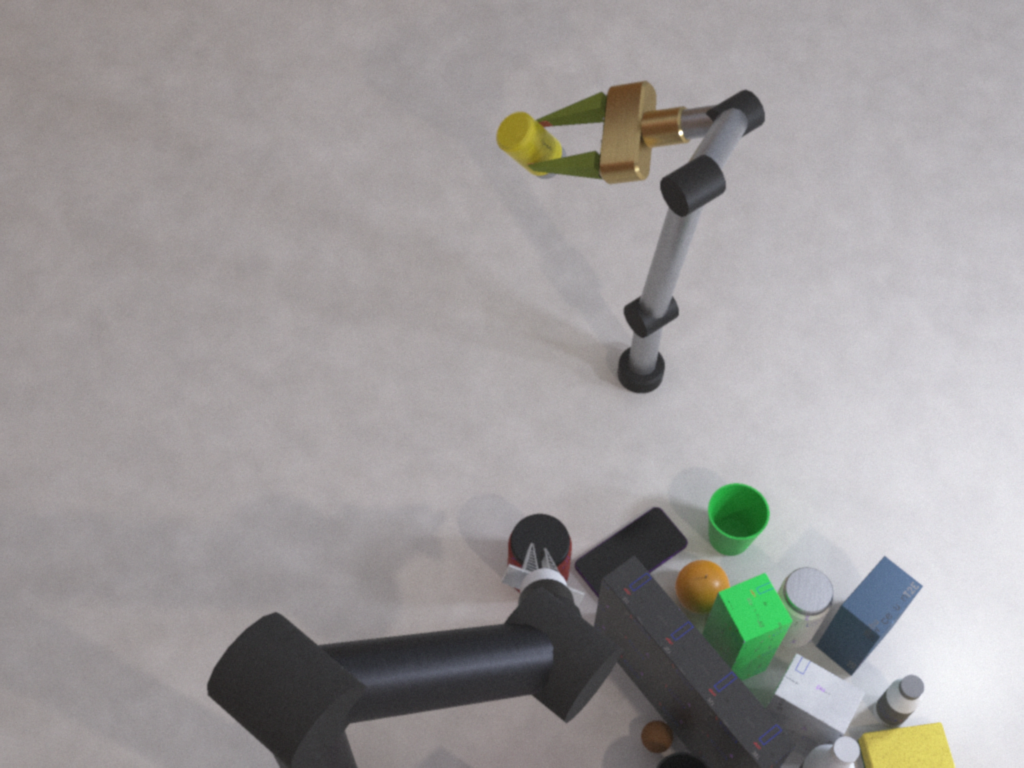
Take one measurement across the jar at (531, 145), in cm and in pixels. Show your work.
True size ≈ 8.7 cm
Opposite edges: (502, 121), (548, 159)
Size in pixels = √((548 - 502)² + (159 - 121)²) = 60 px
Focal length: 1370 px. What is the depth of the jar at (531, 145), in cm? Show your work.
Depth = focal length · true size / size in pixels = 1370 · 8.7 / 60 = 198.6 cm
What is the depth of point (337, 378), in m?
2.110
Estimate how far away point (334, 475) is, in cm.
202.9
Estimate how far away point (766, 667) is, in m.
1.871
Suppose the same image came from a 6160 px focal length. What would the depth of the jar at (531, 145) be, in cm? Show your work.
Depth = focal length · true size / size in pixels = 6160 · 8.7 / 60 = 893.2 cm
